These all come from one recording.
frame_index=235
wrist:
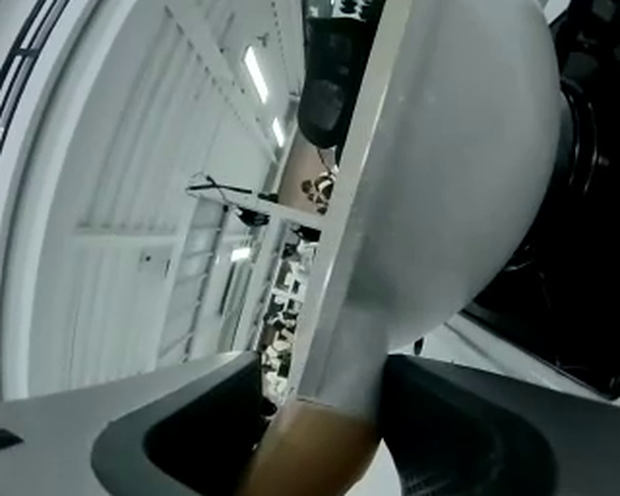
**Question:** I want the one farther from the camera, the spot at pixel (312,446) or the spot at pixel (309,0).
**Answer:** the spot at pixel (309,0)

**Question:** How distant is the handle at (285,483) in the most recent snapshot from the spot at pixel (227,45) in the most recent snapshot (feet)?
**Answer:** 13.1 feet

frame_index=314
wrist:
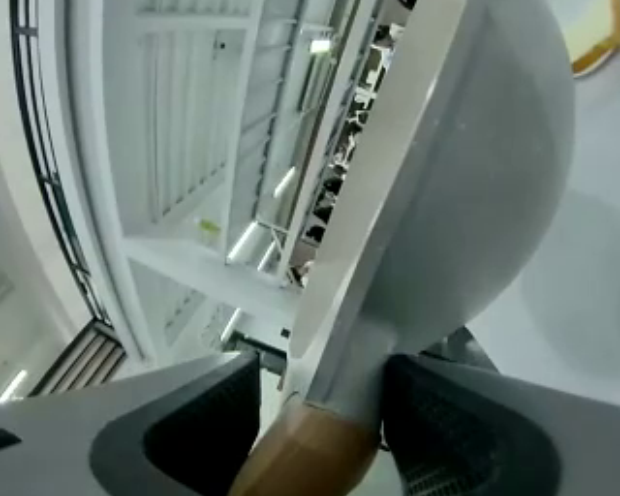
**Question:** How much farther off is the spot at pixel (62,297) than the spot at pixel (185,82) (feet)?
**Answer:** 2.8 feet

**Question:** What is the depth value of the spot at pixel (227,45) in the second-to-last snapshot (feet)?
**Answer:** 9.8 feet

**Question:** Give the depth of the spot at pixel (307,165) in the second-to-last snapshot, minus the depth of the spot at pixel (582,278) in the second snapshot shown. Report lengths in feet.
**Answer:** 15.2 feet

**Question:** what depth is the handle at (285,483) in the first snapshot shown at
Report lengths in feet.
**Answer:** 0.3 feet

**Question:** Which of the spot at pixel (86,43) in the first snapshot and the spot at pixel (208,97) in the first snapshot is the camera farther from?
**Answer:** the spot at pixel (208,97) in the first snapshot

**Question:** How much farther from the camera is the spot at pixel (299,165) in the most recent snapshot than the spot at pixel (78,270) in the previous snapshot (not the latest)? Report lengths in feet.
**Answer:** 14.4 feet

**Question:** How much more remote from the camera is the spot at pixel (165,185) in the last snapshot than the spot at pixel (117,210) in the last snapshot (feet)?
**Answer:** 2.9 feet

